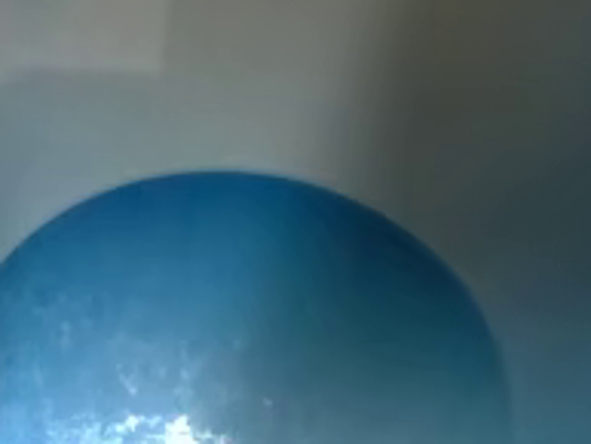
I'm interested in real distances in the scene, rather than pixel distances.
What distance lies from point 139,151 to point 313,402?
2.4 centimetres

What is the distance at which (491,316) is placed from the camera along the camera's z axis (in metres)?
0.075

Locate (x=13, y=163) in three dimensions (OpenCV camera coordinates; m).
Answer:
(-0.020, -0.004, 0.071)

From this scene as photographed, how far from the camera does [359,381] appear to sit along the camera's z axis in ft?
0.252

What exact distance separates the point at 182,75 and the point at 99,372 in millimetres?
24

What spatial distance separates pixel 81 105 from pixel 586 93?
0.114 ft

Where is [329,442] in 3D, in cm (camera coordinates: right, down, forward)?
(0.3, 1.8, 7.9)

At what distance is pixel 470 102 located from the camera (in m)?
0.070

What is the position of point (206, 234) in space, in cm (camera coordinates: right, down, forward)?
(-0.7, 0.1, 7.3)

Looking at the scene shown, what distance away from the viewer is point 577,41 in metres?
0.068

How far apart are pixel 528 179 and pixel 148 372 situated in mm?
32

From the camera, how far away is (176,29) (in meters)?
0.068

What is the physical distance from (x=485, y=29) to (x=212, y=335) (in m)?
0.030

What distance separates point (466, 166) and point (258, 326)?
19 millimetres

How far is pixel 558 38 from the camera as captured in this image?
0.068 metres

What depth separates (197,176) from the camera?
2.81 inches

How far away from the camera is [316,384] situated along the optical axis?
0.253 feet

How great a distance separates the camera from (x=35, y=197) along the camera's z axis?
7.2 centimetres
